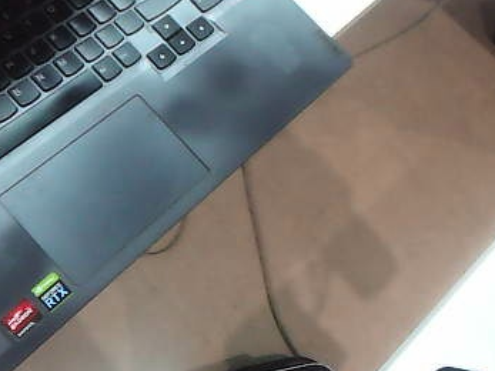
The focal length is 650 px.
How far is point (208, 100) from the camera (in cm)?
47.0
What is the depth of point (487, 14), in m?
1.654
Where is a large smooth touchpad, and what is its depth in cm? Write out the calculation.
Position in the image: (113, 181)
Endpoints: (38, 243), (168, 128)
Size in the image = sqrt((168 - 38)^2 + (243 - 128)^2) = 174 px
True size ≈ 11.8 cm
Depth = focal length * true size / size in the image = 650 * 11.8 / 174 = 44.1 cm
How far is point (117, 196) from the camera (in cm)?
42.4
